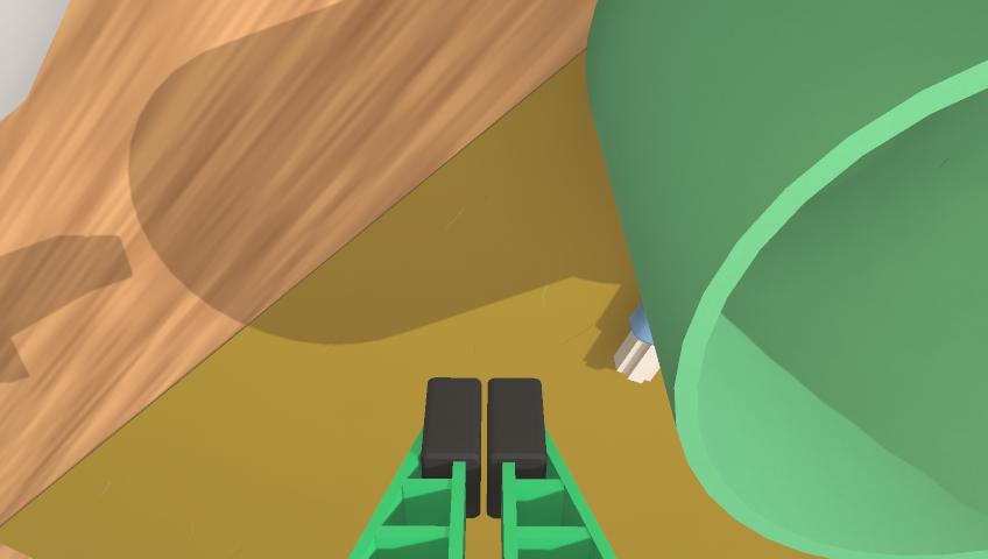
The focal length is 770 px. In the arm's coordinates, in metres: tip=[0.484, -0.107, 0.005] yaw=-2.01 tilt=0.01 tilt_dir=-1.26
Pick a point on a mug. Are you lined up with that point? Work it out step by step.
Mug: pixel (844, 287)
Where the gripper would land: (483, 121)
Gap right in the picture: about 0.082 m
Gap up in the picture: about -0.020 m
Picture right, in the arm's axes = (cos(yaw), sin(yaw)) = (cos(-2.01), sin(-2.01)) = (-0.425, -0.905)
Picture up, in the arm's axes = (-sin(yaw), cos(yaw)) = (0.905, -0.425)
Move = gap right * picture right + gap up * picture up = 0.082 * (-0.425, -0.905) + (-0.020) * (0.905, -0.425) = (-0.053, -0.066) m
Target = tip + move = (0.484, -0.107) + (-0.053, -0.066) = (0.431, -0.173) m
Length of the move = sqrt((-0.053)^2 + (-0.066)^2) = 0.085 m
Lined up (within 0.02 m)? 0.085 >= 0.02, so no
